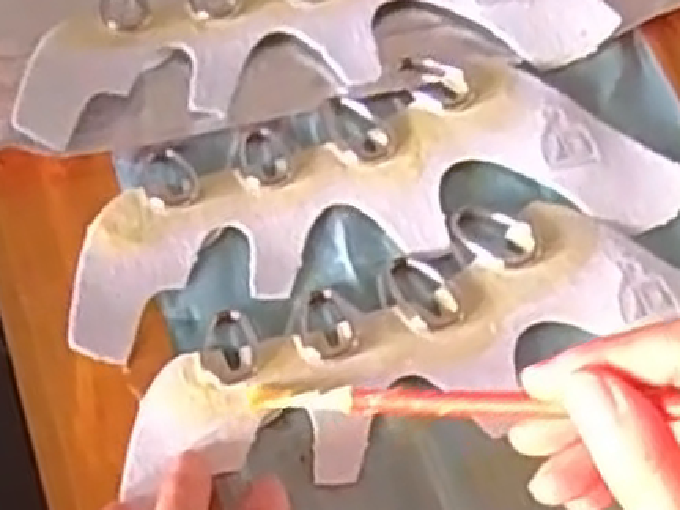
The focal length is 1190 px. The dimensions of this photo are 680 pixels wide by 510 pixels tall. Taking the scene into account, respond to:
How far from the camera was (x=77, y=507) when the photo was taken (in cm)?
36.3

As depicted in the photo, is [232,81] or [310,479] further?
[232,81]

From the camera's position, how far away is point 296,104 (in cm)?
43.9

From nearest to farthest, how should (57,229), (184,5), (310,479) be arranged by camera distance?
(310,479), (57,229), (184,5)

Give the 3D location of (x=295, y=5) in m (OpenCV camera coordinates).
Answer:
(-0.017, -0.094, 0.456)

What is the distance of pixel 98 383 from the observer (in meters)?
0.382

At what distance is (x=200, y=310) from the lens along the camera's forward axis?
1.306ft

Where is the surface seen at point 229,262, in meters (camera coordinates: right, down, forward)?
(-0.038, 0.002, 0.406)

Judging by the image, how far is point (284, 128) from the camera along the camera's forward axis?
0.434 metres

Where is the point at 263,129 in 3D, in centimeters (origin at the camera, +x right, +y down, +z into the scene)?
(-2.8, -4.5, 43.3)

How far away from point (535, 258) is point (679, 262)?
5.2cm

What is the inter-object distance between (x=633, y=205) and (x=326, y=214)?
10.8 centimetres

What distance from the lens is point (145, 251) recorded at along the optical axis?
0.400 meters

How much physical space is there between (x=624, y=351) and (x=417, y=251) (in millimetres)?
140

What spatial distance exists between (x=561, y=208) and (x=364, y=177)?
70mm

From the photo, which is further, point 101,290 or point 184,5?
point 184,5

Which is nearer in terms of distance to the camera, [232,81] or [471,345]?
[471,345]

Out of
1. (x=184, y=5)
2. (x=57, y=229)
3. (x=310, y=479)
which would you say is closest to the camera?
(x=310, y=479)

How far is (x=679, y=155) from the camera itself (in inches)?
17.19

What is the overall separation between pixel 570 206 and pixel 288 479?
0.140 metres

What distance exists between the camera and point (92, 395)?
381 mm

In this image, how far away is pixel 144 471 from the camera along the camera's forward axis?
1.208ft

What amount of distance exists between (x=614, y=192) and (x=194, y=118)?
15.2 centimetres
